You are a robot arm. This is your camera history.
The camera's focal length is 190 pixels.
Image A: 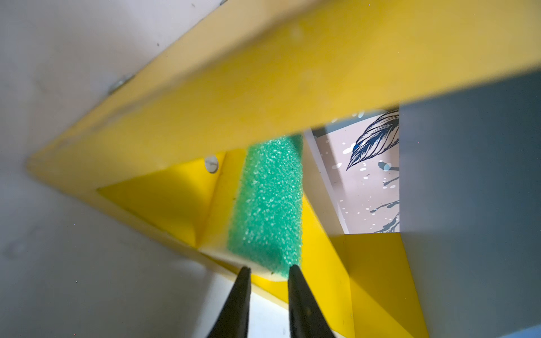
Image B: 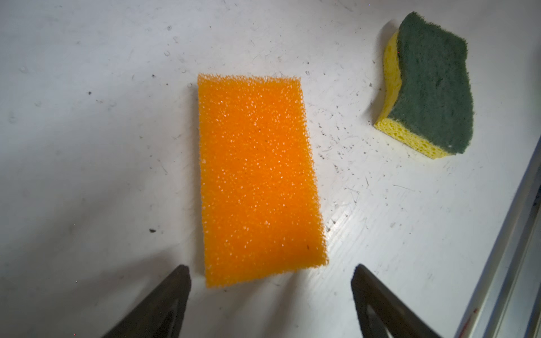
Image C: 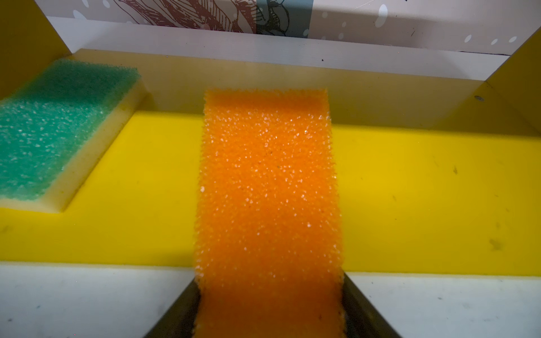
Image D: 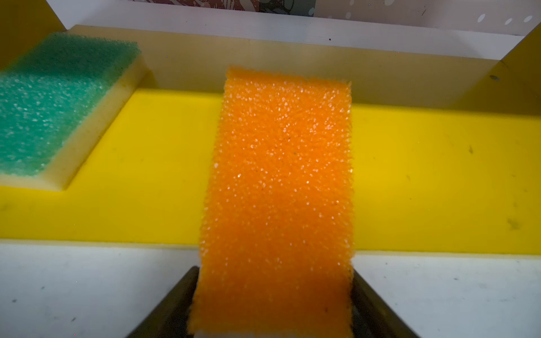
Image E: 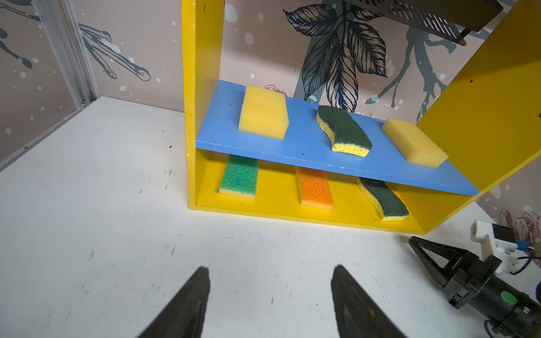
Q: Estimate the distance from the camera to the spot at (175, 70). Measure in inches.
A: 19.8 inches.
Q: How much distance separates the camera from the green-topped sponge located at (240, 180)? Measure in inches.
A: 14.4 inches.
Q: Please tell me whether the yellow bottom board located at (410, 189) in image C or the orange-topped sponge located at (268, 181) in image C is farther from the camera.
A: The yellow bottom board.
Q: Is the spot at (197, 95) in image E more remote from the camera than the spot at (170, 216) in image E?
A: Nope.
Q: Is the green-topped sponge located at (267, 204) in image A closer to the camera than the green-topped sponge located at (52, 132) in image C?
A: Yep.
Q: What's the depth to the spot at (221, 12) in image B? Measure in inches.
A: 6.2 inches.
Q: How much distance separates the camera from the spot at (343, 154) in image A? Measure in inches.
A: 19.5 inches.
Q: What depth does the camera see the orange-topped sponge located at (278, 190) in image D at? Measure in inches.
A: 3.4 inches.
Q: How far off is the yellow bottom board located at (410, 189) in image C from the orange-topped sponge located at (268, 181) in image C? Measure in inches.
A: 4.6 inches.
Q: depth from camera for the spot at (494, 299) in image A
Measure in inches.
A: 5.2 inches.
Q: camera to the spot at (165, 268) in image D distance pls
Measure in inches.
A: 4.1 inches.
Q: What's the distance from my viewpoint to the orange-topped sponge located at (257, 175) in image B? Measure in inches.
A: 4.5 inches.
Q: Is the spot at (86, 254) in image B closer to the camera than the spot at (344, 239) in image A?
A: Yep.
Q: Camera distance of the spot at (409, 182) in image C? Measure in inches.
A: 5.7 inches.
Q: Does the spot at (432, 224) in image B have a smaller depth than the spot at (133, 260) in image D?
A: Nope.
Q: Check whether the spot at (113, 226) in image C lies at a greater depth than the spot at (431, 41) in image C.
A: Nope.
